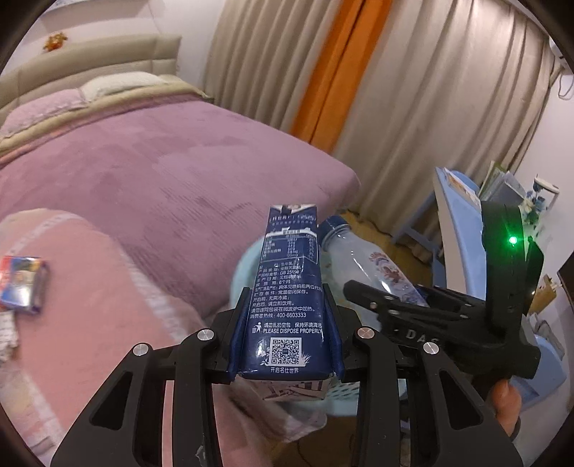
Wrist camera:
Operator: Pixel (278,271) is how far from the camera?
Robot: Maybe 11.3 cm.
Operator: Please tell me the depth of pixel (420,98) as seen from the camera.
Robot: 111.2 cm from the camera.
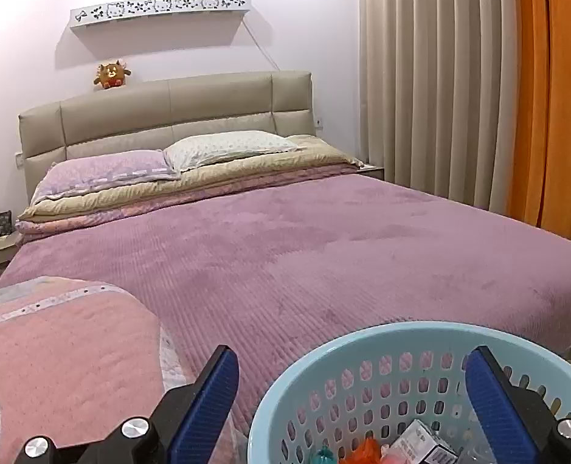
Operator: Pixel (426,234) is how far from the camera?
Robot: Maybe 104.8 cm.
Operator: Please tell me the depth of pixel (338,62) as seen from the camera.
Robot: 264.7 cm from the camera.
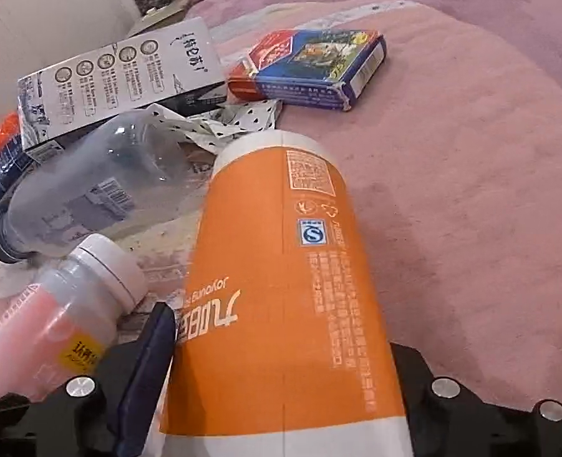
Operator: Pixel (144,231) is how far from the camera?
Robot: Maybe 20.9 cm.
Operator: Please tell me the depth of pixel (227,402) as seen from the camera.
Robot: 7.9 cm from the camera.
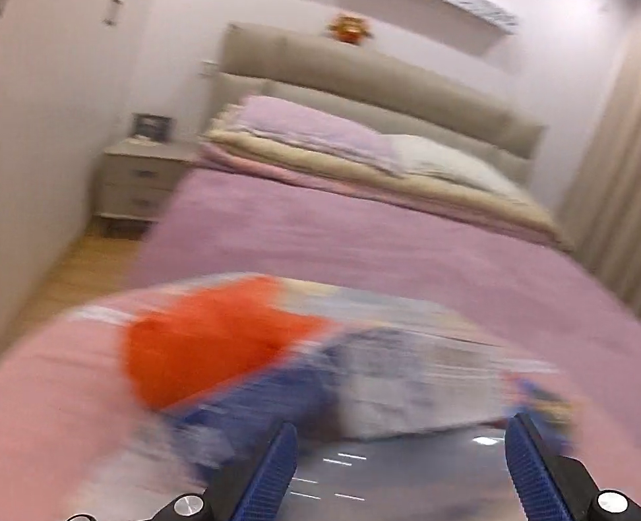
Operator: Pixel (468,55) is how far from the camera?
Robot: Maybe 212.7 cm.
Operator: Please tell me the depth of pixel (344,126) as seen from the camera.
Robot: 171.3 cm from the camera.
